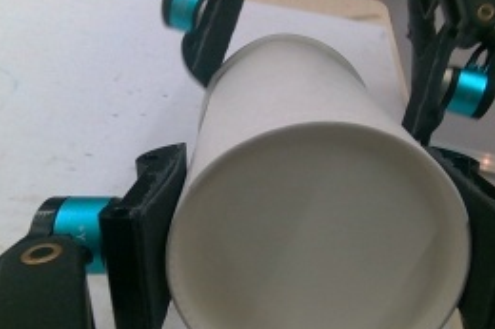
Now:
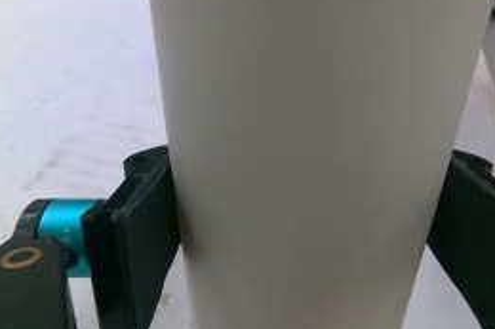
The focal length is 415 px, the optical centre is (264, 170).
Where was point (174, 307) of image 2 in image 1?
out of view
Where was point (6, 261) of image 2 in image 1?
on the gripper
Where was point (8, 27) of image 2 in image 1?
out of view
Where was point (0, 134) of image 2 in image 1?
out of view
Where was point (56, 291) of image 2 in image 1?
on the gripper
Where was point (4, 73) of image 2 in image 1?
out of view
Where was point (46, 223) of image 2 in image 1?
on the gripper
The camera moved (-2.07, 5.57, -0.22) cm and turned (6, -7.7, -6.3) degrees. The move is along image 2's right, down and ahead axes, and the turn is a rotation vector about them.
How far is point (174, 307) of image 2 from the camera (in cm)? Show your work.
Same point in image 1: out of view, so can't triangulate
Depth by eye ≈ 17.0 cm
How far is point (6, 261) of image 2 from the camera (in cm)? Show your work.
Same point in image 1: it moves with the camera, so can't triangulate
Depth by eye ≈ 6.5 cm
